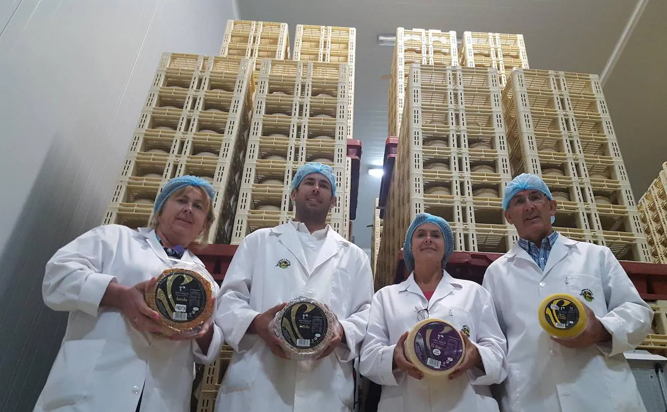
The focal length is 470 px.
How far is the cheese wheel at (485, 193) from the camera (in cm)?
449.2
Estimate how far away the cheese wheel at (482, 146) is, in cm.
481.6
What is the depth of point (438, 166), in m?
4.621
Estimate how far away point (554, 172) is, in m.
4.617
